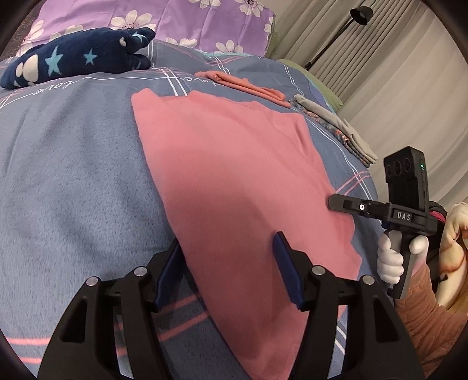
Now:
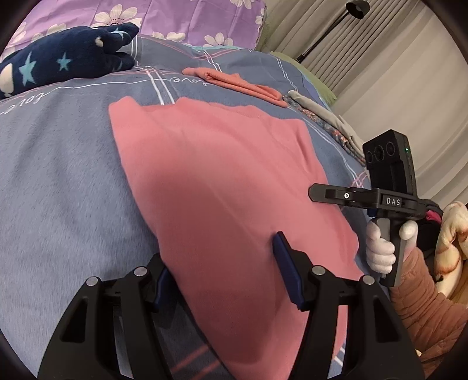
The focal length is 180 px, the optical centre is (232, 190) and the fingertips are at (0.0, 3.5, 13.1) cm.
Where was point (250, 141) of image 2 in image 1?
[251, 125]
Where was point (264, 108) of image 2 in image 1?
[267, 105]
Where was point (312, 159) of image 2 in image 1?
[309, 146]
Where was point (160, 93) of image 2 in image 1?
[175, 88]
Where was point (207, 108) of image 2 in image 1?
[215, 100]
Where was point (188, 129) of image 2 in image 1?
[199, 113]
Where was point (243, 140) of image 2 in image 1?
[245, 124]
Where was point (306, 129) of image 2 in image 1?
[305, 122]
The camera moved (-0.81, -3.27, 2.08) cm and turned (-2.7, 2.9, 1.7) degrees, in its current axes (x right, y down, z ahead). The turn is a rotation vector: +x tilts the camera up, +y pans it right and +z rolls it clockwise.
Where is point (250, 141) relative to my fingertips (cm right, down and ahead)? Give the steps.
Same point in image 1: (251, 125)
Lens distortion: small
Corrected for the turn = (251, 125) rotated by (2.7, -2.9, -1.7) degrees = (240, 115)
Disparity in y = 115 - 141 = -26 px
Pixels from centre = 115 - 190 = -75 px
Depth = (focal length · move down - pixels from centre · move ahead) / disparity = (180 · (-3.27) - (-75) · 2.08) / (-26) = (-588.6 - (-156)) / (-26) = -432.6 / (-26) = 16.6 cm
Right of the camera ≈ 1.8 cm
Down from the camera ≈ -4.7 cm
Offset = (right, down, depth) - fingertips = (1.8, -4.7, 16.6) - (0.0, 3.5, 13.1) = (1.8, -8.2, 3.5) cm
Between the fingers? no
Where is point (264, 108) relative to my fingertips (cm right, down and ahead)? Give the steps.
Same point in image 1: (267, 105)
Lens distortion: too large to triangulate
Depth by eye ≈ 28.8 cm
Right of the camera ≈ 5.7 cm
Down from the camera ≈ -14.3 cm
Offset = (right, down, depth) - fingertips = (5.7, -14.3, 28.8) - (0.0, 3.5, 13.1) = (5.7, -17.8, 15.7) cm
Between the fingers? no
